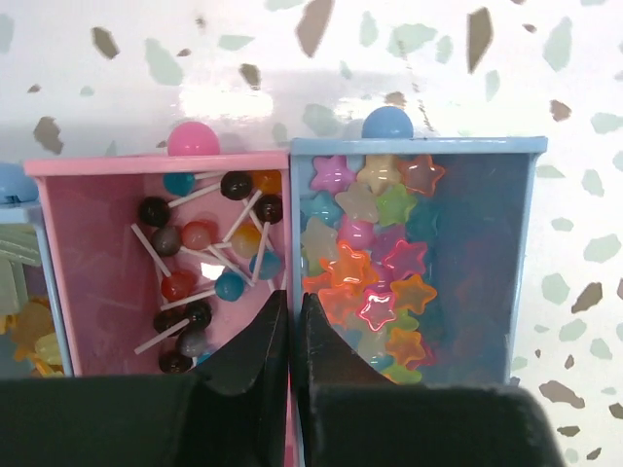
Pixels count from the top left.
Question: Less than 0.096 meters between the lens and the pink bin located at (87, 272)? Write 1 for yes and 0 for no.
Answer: 0

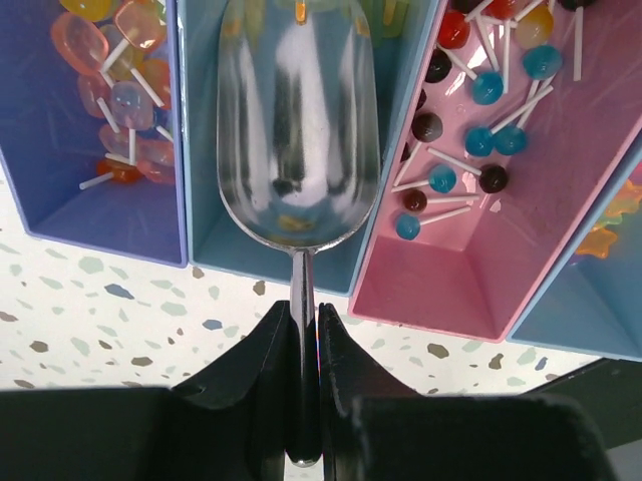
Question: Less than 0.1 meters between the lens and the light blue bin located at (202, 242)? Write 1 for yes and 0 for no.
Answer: 0

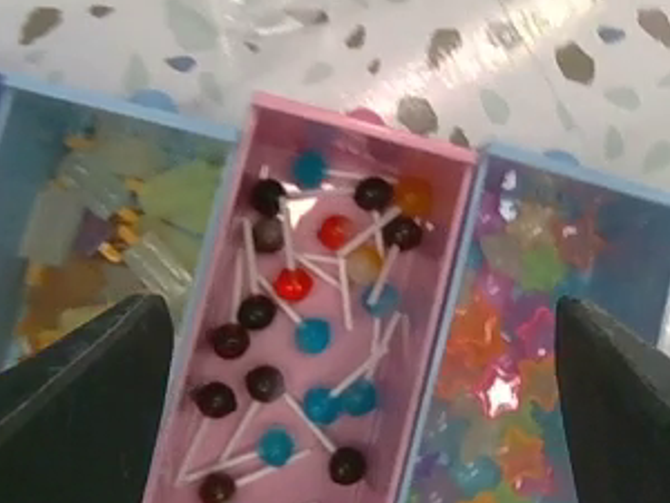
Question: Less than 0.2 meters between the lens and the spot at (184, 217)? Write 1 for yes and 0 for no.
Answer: 0

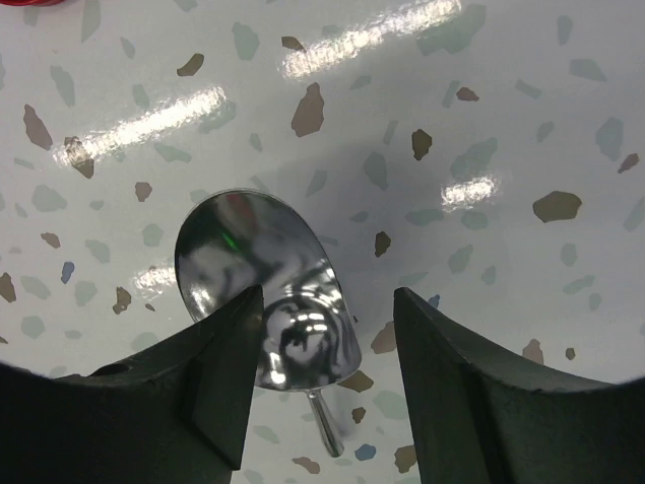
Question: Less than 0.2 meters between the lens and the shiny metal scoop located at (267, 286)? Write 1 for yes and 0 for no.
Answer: 1

